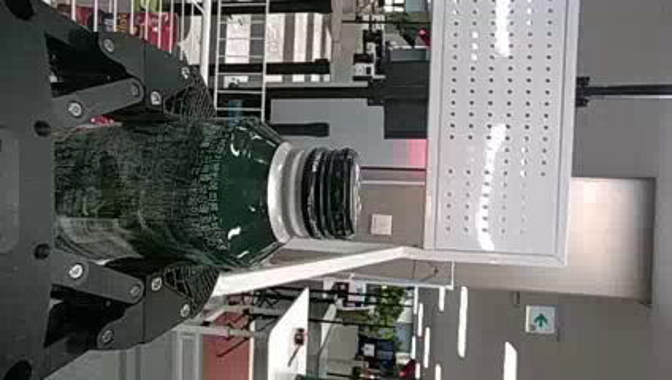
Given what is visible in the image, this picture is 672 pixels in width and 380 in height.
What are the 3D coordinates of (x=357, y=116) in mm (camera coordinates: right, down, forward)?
(102, -457, 2178)

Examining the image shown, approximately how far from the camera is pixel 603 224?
195.4 centimetres

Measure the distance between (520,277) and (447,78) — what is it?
1.904 metres

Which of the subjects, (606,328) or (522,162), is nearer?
(522,162)

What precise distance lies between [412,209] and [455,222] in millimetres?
1652

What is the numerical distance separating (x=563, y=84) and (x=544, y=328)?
298.9cm

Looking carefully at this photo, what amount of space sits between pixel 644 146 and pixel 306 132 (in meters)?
1.959

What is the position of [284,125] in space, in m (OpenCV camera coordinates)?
(-0.286, -0.317, 1.740)

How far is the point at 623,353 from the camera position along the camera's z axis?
2.048 m

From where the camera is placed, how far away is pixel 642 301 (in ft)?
6.285

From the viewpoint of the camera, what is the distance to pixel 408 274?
2104 mm

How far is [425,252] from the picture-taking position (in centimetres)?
48.4

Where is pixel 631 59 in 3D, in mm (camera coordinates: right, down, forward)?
(1821, -812, 2141)

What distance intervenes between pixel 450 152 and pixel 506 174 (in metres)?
0.081

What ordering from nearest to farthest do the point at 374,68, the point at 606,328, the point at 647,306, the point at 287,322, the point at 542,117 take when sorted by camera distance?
the point at 542,117
the point at 287,322
the point at 647,306
the point at 606,328
the point at 374,68

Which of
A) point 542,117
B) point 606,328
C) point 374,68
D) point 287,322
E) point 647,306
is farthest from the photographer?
point 374,68

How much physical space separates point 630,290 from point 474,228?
2116 mm

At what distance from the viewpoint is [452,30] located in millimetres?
478

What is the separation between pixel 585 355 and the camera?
2.312 meters

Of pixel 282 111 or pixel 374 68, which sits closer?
pixel 282 111

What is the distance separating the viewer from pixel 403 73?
1437 millimetres

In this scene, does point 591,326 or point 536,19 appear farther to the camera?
point 591,326

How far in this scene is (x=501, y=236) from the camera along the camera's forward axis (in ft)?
1.540
